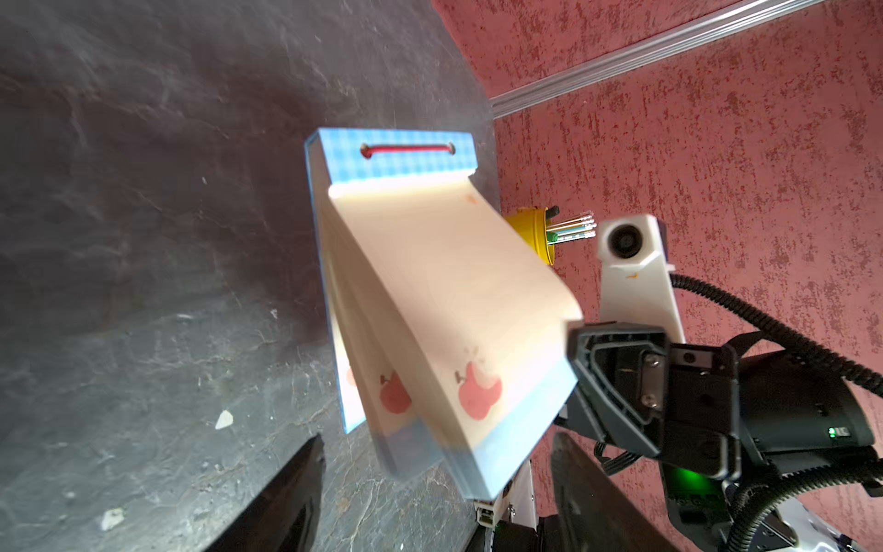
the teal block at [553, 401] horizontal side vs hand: Not visible
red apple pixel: [477, 393]
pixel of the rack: No rack in view
